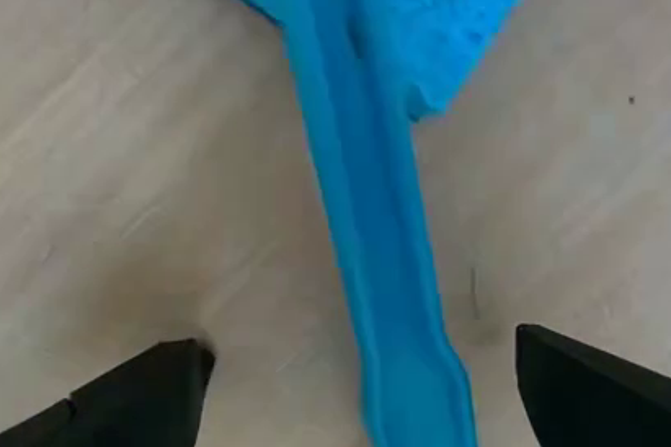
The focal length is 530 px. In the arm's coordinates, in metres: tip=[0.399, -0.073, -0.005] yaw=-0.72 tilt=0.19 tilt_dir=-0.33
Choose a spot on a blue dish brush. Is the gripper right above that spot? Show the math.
Blue dish brush: pixel (371, 265)
Where the gripper would land: (355, 345)
Error right in the image ≈ -0.001 m
Error up in the image ≈ 0.021 m
Image right, in the arm's axes = (cos(yaw), sin(yaw)) = (cos(-0.72), sin(-0.72)) = (0.752, -0.659)
Image up, in the arm's axes = (-sin(yaw), cos(yaw)) = (0.659, 0.752)
Move = error right × image right + error up × image up = -0.001 × (0.752, -0.659) + 0.021 × (0.659, 0.752) = (0.013, 0.016) m
Goal = tip + move = (0.399, -0.073) + (0.013, 0.016) = (0.412, -0.057) m
Distance to move = √(0.013² + 0.016²) = 0.021 m
Lined up (within 0.02 m)? 0.021 ≥ 0.02, so no
